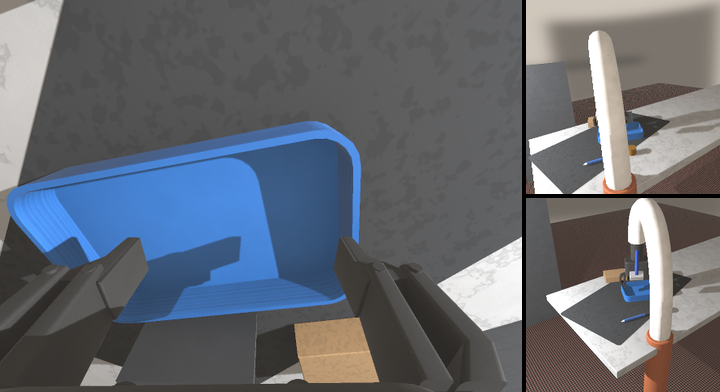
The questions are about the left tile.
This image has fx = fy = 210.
Query: I'm wondering how far the box at [335, 352] is from the surface at [202, 19]. Use cm. A rough figure will do. Answer in JSON.
Result: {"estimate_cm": 24}
Query: I'm wondering how far the surface at [217, 68] is from the tray at [208, 220]. Use cm. A rough figure will do. Answer in JSON.
Result: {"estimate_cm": 9}
Query: I'm wondering how far the surface at [92, 151] is from the block at [194, 351]. Use cm. A rough figure will do. Answer in JSON.
Result: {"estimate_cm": 15}
Query: I'm wondering how far the surface at [348, 129] is from the surface at [121, 221]. Use cm. A rough figure will do. Answer in JSON.
Result: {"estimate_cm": 16}
Query: I'm wondering how far the surface at [0, 207] is from the surface at [510, 97]. Use cm. A rough figure will do. Answer in JSON.
Result: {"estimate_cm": 32}
Query: Out of the box at [335, 352] and the tray at [208, 220], which is closer in? Answer in JSON.
Result: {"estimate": "tray"}
